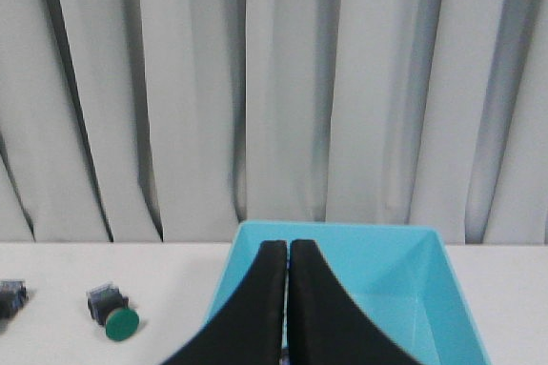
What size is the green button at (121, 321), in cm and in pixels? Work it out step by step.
True span ≈ 3.6 cm
Endpoints: (121, 308), (121, 339)
Span in the image = 339 - 308 = 31 px
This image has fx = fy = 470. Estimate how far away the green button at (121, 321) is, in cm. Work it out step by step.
Distance = focal length · true span / span in the image = 470 · 3.6 / 31 = 54.6 cm
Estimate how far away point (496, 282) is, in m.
0.63
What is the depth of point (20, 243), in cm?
72.6
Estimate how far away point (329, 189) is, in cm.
66.4
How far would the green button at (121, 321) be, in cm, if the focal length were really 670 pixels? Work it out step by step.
Distance = focal length · true span / span in the image = 670 · 3.6 / 31 = 77.8 cm
